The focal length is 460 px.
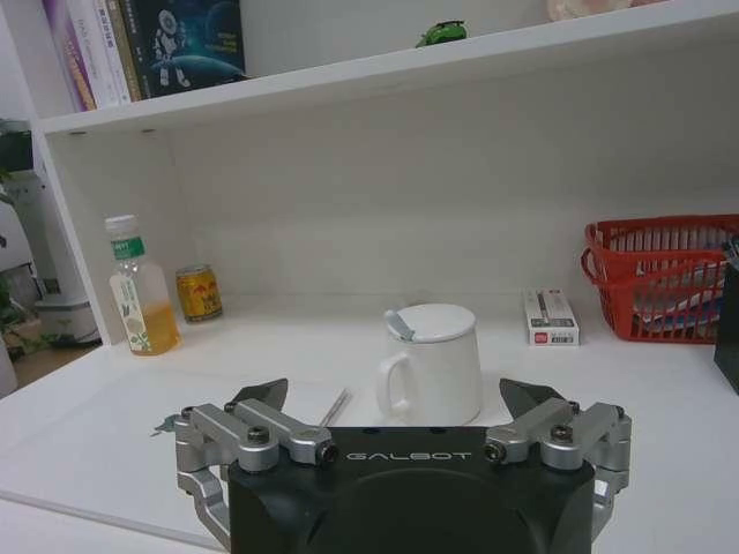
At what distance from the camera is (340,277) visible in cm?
81.6

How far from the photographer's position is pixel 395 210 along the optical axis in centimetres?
74.3

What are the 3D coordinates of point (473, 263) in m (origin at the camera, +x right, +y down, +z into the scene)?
(0.166, -0.030, 0.729)

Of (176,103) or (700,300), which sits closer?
(700,300)

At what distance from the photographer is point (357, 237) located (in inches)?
30.69

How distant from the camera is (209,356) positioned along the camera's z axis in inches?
25.26

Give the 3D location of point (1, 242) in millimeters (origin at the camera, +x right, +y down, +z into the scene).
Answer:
(-2767, -296, 3378)

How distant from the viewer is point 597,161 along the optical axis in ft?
2.054

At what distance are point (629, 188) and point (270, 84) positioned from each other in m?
0.494

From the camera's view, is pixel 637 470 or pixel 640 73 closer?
pixel 637 470

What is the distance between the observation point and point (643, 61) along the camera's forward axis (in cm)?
57.2

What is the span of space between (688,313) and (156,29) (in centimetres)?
75.1

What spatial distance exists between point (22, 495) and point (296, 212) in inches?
21.33

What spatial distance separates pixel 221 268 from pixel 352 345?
0.404 meters

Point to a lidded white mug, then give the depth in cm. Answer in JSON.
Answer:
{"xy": [433, 364], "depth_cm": 40.0}

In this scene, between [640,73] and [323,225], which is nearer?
[640,73]

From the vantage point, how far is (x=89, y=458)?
425mm

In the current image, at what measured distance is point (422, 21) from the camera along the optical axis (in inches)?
25.31
